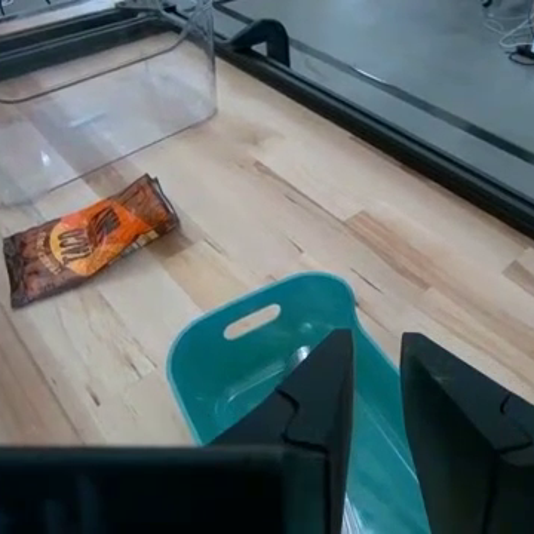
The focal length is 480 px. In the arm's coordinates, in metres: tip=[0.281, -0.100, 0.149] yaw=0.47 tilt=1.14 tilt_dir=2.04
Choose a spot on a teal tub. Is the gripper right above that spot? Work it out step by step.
Teal tub: at (260, 356)
Where the gripper would land: below the picture
Gap right in the picture: about -0.054 m
Gap up in the picture: about 0.099 m
Picture right, in the arm's axes = (cos(yaw), sin(yaw)) = (cos(0.47), sin(0.47)) = (0.892, 0.453)
Picture up, in the arm's axes = (-sin(yaw), cos(yaw)) = (-0.453, 0.892)
Move = gap right * picture right + gap up * picture up = -0.054 * (0.892, 0.453) + 0.099 * (-0.453, 0.892) = (-0.093, 0.064) m
New position = tip + move = (0.281, -0.100) + (-0.093, 0.064) = (0.188, -0.036) m
Length of the move = sqrt((-0.093)^2 + 0.064^2) = 0.113 m
Lined up (within 0.02 m)? 0.113 >= 0.02, so no
